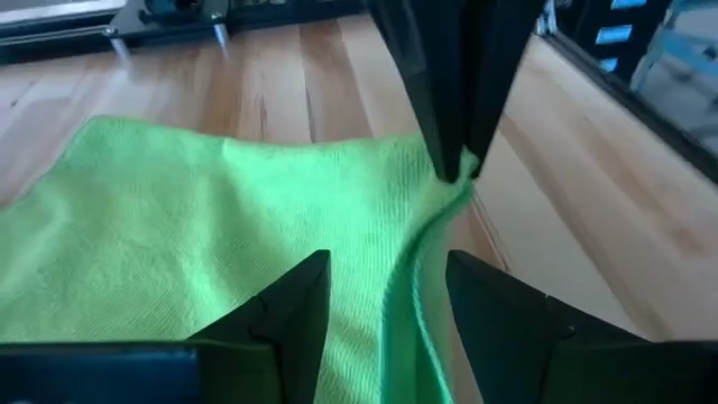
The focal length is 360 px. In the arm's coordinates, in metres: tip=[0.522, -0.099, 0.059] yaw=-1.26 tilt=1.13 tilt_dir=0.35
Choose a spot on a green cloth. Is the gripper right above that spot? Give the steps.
Green cloth: pixel (171, 217)
Where the gripper would land: (397, 357)
Error right in the picture ≈ -0.133 m
Error up in the picture ≈ 0.088 m
Picture right, in the arm's axes = (cos(yaw), sin(yaw)) = (cos(-1.26), sin(-1.26)) = (0.306, -0.952)
Picture up, in the arm's axes = (-sin(yaw), cos(yaw)) = (0.952, 0.306)
Move = error right * picture right + error up * picture up = -0.133 * (0.306, -0.952) + 0.088 * (0.952, 0.306) = (0.043, 0.154) m
New position = tip + move = (0.522, -0.099) + (0.043, 0.154) = (0.565, 0.055) m
Distance to move = sqrt(0.043^2 + 0.154^2) = 0.160 m
Lined up (within 0.02 m)? 0.160 >= 0.02, so no
